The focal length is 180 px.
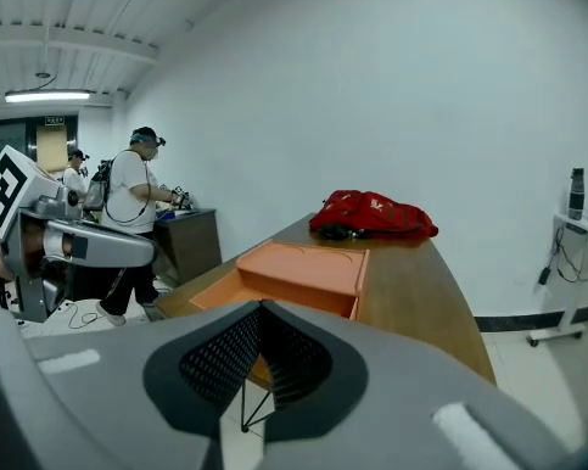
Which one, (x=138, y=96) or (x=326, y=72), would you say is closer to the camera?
(x=326, y=72)

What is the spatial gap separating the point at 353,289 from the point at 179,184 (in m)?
2.076

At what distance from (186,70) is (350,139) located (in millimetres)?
1797

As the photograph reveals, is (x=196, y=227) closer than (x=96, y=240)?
No

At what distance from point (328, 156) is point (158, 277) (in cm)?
196.4

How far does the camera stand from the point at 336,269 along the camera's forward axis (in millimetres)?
337

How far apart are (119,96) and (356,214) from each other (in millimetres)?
4225

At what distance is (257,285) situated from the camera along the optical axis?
0.366 metres

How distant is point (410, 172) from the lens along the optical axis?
2.854 ft

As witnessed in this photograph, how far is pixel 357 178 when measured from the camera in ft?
3.272

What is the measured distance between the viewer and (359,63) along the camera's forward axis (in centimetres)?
76.5

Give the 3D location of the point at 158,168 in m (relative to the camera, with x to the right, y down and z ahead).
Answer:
(-1.699, -0.825, 1.849)

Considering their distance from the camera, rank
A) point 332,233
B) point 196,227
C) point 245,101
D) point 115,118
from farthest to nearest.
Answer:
point 115,118
point 196,227
point 245,101
point 332,233

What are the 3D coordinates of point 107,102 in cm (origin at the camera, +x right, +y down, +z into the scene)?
(-338.6, -241.9, 182.3)

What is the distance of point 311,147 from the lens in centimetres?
104.7

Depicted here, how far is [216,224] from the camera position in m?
1.606

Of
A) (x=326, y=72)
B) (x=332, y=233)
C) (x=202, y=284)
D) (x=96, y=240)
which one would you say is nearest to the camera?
(x=96, y=240)

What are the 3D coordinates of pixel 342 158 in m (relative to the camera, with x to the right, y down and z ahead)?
(0.287, -0.427, 0.996)

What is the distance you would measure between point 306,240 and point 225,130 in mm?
1169

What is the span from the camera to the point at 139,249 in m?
0.129

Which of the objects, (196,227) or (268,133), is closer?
(268,133)

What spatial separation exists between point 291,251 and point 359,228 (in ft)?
1.208

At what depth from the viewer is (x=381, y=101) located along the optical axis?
0.806 m
